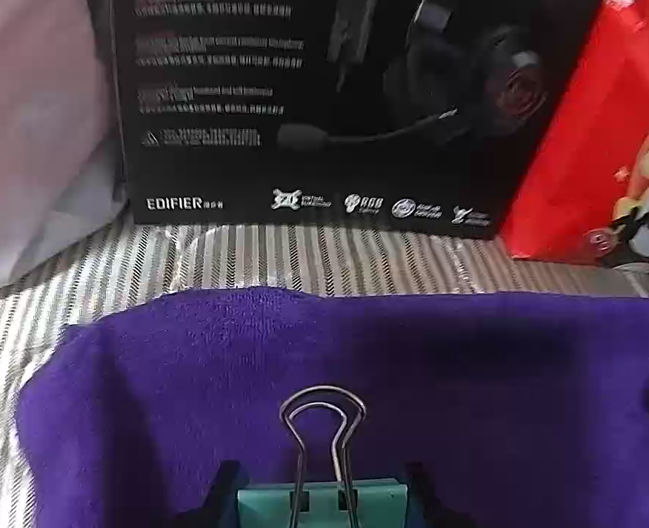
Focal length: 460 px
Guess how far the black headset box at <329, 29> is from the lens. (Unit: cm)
17.2 centimetres
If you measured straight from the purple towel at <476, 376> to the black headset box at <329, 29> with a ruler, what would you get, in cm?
15.9 centimetres
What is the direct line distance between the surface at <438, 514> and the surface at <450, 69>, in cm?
18.0 centimetres
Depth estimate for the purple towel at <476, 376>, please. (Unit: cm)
18.3 centimetres
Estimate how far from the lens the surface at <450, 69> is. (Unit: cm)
18.9 centimetres
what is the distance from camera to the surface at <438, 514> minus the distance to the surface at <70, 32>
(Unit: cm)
-5.5 centimetres
